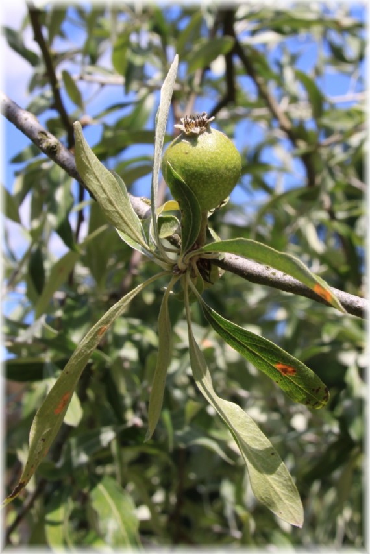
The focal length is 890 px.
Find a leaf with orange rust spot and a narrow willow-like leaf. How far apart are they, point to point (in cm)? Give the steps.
Leaf with orange rust spot: pixel (277, 263), depth ≈ 28.1 cm
Narrow willow-like leaf: pixel (251, 445), depth ≈ 30.5 cm
Gap in the image plane ≈ 6.2 cm
Depth gap = 30.5 - 28.1 = 2.4 cm
Total distance = √(gap in the image plane² + depth gap²) = √(6.2² + 2.4²) = 6.6 cm
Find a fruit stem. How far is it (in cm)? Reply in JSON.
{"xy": [203, 229], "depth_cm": 33.0}
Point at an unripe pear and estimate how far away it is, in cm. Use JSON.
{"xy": [203, 161], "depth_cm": 31.7}
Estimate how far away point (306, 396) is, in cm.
31.3
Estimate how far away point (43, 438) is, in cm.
30.5
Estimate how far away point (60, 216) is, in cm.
47.9
